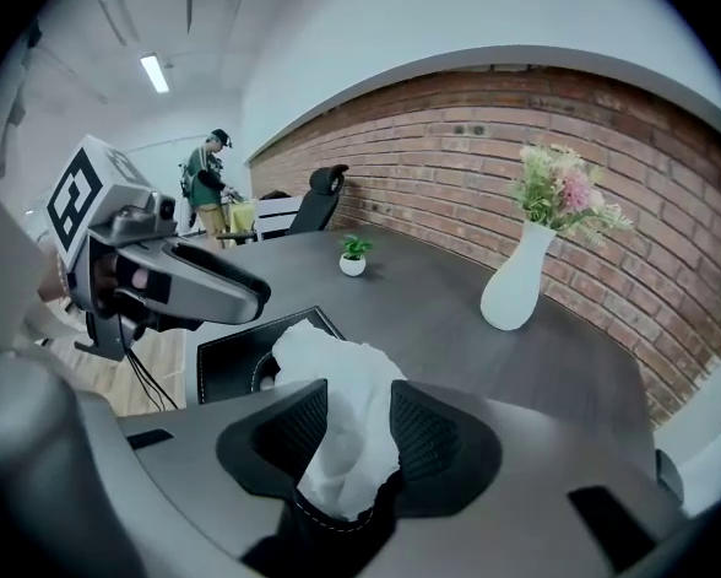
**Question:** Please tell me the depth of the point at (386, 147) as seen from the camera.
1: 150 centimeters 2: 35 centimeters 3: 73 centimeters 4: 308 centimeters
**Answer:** 3: 73 centimeters

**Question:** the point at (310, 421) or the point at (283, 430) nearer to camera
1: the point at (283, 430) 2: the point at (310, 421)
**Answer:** 1: the point at (283, 430)

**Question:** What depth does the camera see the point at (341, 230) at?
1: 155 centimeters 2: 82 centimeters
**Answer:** 2: 82 centimeters

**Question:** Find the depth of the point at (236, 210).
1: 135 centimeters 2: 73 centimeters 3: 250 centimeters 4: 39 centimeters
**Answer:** 1: 135 centimeters

